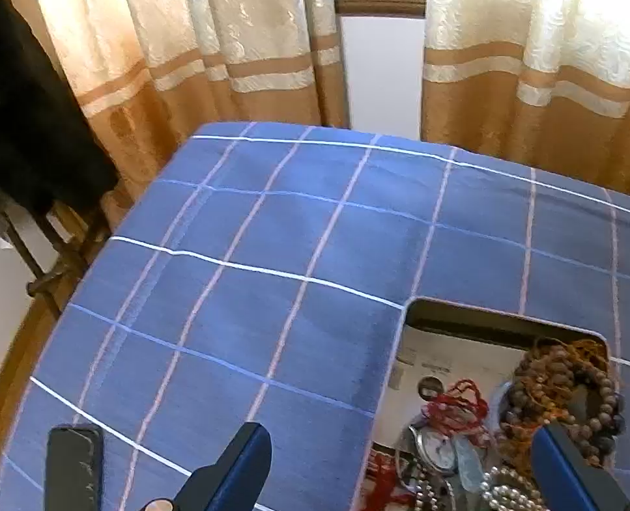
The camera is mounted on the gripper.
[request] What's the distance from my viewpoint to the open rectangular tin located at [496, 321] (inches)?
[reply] 10.0 in.
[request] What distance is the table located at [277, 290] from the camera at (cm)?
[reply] 34.1 cm.
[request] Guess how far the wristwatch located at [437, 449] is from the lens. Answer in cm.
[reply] 22.5 cm.
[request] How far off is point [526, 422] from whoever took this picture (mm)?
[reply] 202 mm.
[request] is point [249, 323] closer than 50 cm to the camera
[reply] Yes.
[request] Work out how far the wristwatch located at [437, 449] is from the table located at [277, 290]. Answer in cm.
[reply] 18.4 cm.
